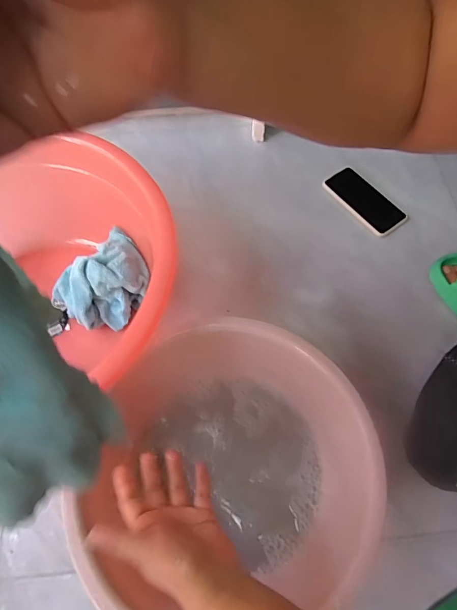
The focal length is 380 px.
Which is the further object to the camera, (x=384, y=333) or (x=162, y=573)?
(x=384, y=333)

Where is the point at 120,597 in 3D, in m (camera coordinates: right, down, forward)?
(-0.104, 0.283, 0.370)

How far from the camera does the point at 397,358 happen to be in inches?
24.04

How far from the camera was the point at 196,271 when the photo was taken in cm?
68.6

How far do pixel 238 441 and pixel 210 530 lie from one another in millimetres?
187

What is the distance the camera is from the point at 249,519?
0.506 metres

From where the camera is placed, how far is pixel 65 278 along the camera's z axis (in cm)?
61.2

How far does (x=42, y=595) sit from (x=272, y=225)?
658 millimetres

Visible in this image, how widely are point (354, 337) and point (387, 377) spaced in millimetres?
81

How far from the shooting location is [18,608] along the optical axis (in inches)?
18.86

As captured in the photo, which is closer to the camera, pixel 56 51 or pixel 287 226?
pixel 56 51

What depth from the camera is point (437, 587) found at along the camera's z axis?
486mm

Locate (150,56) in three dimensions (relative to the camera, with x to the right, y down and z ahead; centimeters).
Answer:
(-2.9, -9.2, 14.2)

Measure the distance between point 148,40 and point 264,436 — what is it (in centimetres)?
50.9

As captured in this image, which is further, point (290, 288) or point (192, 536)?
point (290, 288)

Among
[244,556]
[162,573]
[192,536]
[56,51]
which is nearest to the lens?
[56,51]

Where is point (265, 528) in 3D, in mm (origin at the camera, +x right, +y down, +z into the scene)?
(49, 292, 500)

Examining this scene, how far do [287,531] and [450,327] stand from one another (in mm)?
407

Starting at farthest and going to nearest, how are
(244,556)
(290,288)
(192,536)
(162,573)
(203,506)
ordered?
1. (290,288)
2. (244,556)
3. (203,506)
4. (192,536)
5. (162,573)

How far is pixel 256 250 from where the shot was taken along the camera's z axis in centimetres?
70.7

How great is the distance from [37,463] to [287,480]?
37.5 cm

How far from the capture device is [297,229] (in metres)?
0.732

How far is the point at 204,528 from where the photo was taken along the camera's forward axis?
1.209 feet
